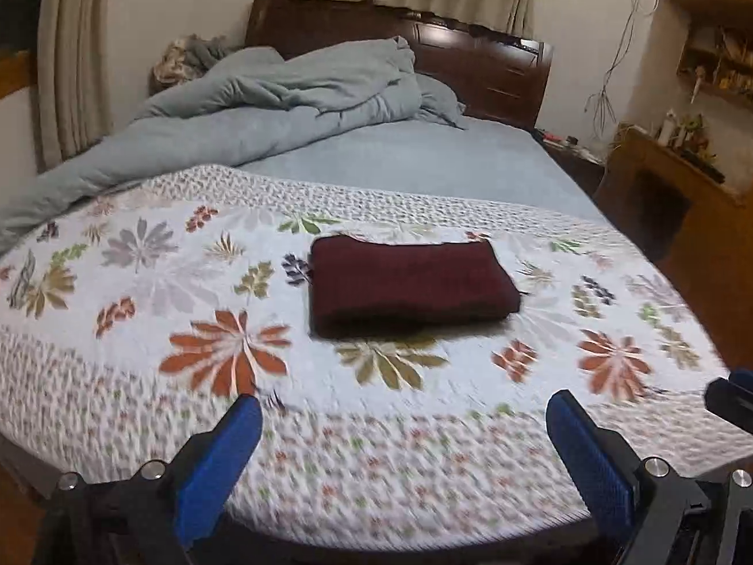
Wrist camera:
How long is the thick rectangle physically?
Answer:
about 0.329 metres
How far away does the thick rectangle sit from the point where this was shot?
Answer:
about 0.537 metres
